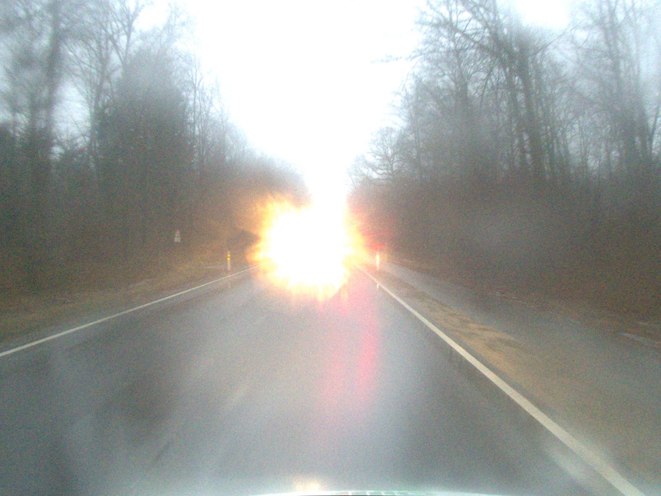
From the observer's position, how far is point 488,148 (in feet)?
109

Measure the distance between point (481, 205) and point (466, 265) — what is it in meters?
6.91

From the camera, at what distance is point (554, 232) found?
28495 mm

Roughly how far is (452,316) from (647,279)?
791 centimetres

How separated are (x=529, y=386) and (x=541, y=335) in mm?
4977

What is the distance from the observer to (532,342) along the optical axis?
11217 mm

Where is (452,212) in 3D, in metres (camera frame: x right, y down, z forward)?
(10.37, -2.84, 56.21)

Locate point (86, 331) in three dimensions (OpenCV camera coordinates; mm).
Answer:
(-4595, 1502, 12741)

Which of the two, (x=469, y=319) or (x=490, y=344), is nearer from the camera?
(x=490, y=344)

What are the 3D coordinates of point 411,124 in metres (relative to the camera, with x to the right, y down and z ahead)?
(5.18, -7.58, 42.63)

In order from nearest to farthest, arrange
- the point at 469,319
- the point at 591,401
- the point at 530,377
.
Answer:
the point at 591,401, the point at 530,377, the point at 469,319

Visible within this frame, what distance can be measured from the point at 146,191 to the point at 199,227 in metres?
6.88

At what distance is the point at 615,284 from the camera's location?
1985cm

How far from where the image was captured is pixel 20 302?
24144mm

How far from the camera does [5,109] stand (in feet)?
74.3

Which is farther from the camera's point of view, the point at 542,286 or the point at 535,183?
the point at 535,183

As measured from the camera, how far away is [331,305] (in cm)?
2991

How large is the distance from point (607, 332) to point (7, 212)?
59.6ft

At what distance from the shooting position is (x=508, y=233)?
34.8m

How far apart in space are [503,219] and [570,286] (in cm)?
1074

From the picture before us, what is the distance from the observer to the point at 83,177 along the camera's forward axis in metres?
27.5

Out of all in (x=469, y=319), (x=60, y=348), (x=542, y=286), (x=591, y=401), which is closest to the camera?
(x=591, y=401)

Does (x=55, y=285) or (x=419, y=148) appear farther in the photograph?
(x=419, y=148)
